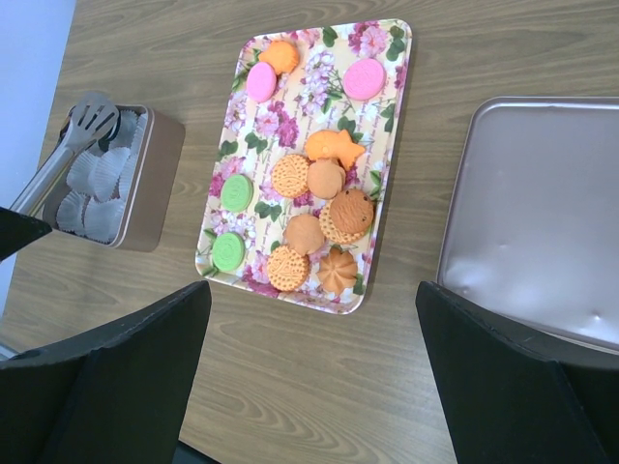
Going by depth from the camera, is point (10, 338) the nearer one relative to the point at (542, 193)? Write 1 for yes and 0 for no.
0
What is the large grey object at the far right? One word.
Tray
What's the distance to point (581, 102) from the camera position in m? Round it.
0.30 m
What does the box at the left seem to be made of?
It seems to be made of metal.
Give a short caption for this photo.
Cookies on a floral tray
